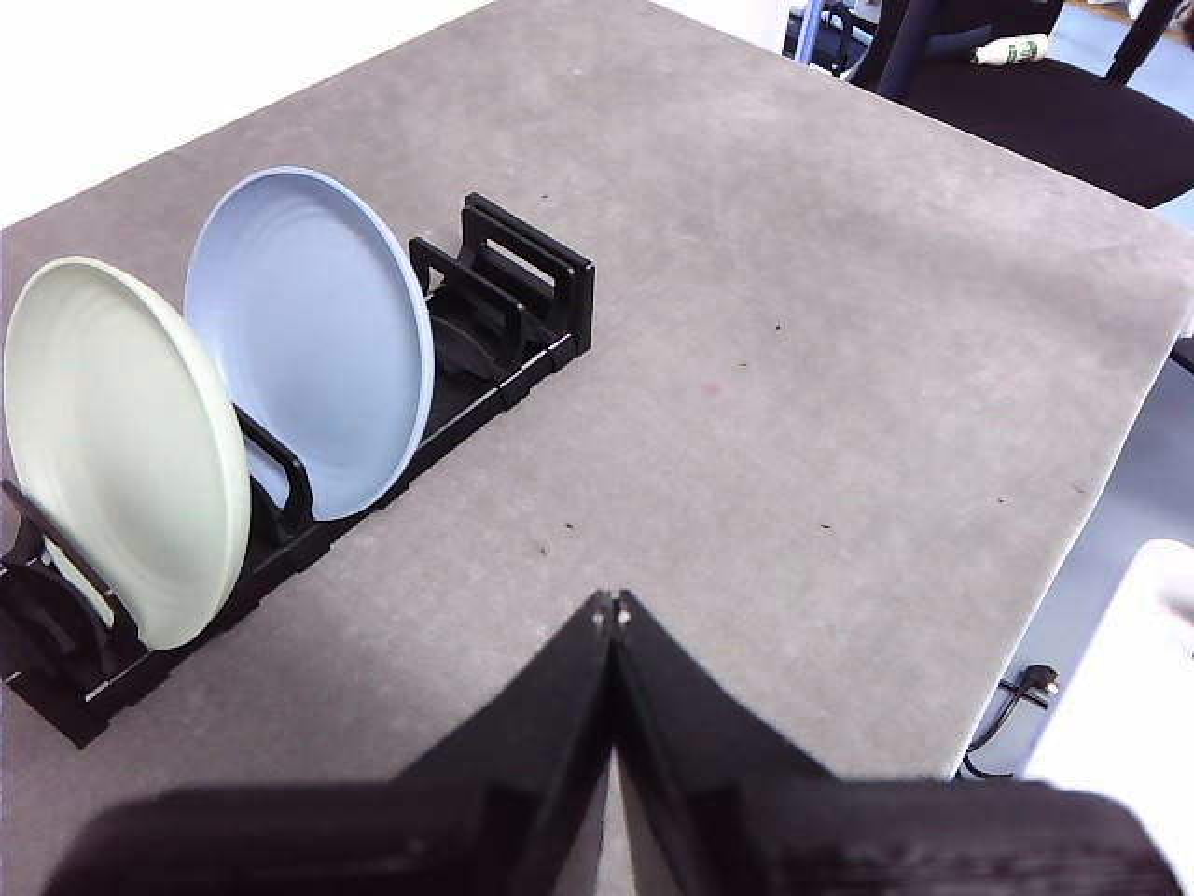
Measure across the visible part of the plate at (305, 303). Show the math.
True size ≈ 18.7 cm
Edge pixels: (230, 192), (408, 459)
Apparent size = √((408 − 230)² + (459 − 192)²) = 321 px
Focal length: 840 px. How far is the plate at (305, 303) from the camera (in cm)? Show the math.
Distance from the camera = focal length × true size / apparent size = 840 × 18.7 / 321 = 48.9 cm
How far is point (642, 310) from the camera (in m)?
0.660
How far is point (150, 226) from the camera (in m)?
0.687
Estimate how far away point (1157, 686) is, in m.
0.486
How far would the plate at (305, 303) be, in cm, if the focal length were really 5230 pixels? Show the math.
Distance from the camera = focal length × true size / apparent size = 5230 × 18.7 / 321 = 304.7 cm
